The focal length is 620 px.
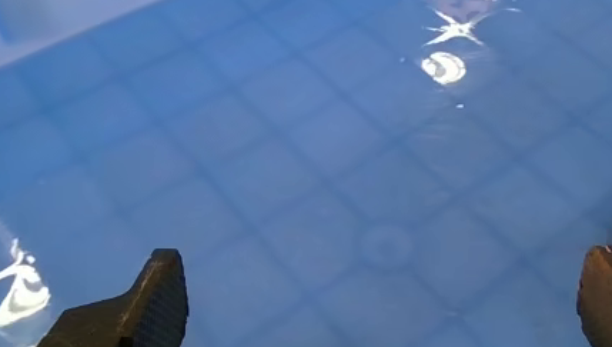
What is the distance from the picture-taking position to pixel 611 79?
0.255 metres

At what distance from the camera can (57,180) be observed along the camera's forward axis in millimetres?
236

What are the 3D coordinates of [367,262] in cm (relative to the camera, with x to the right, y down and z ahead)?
(2.1, 3.0, 20.6)

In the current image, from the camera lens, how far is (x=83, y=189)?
233 millimetres

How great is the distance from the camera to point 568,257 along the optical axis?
20.2 cm

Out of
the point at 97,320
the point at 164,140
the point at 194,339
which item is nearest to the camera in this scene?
the point at 97,320

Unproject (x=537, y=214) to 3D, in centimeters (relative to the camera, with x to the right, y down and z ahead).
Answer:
(8.1, 1.5, 21.4)

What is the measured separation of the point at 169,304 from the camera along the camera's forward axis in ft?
0.466

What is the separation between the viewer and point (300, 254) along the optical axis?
209 mm

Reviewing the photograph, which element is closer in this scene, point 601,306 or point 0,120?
point 601,306

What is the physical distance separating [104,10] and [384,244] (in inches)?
6.76

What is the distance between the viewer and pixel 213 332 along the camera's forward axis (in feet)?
0.635

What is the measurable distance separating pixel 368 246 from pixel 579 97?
0.112 m

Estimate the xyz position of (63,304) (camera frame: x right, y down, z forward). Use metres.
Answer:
(-0.079, 0.043, 0.203)

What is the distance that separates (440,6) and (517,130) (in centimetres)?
8.0

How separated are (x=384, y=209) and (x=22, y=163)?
0.452ft

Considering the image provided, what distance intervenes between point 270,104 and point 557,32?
0.430ft

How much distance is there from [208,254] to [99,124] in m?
0.079

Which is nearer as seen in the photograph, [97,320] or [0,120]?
[97,320]

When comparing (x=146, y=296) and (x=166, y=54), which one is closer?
(x=146, y=296)

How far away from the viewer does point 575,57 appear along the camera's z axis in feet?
0.866

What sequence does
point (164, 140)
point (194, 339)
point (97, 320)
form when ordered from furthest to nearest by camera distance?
1. point (164, 140)
2. point (194, 339)
3. point (97, 320)

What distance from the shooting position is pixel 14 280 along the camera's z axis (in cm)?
21.0
